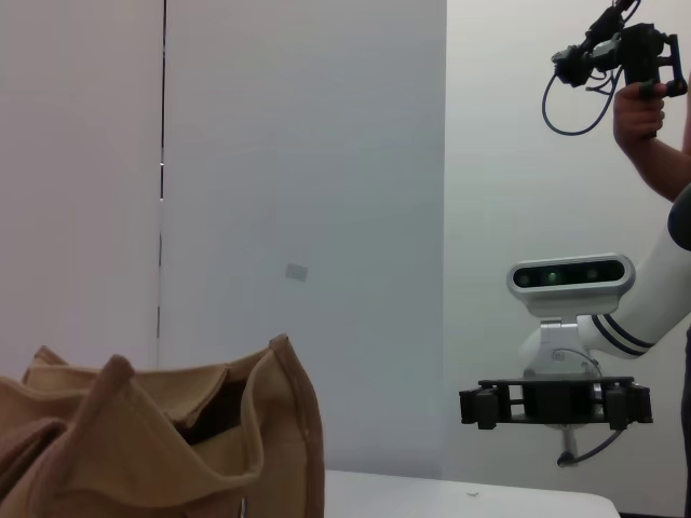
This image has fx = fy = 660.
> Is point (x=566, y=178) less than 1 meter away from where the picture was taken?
Nope.
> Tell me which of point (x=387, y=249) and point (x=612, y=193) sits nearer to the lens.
Point (x=387, y=249).
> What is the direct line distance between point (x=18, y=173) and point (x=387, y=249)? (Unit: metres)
0.45 meters.
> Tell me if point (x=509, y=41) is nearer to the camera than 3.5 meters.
Yep.
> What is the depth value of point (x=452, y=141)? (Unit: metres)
2.02 meters.
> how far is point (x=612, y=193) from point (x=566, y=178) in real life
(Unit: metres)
0.13 meters.
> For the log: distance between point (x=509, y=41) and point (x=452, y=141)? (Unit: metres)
0.34 meters.
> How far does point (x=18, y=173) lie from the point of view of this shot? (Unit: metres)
0.67 meters.
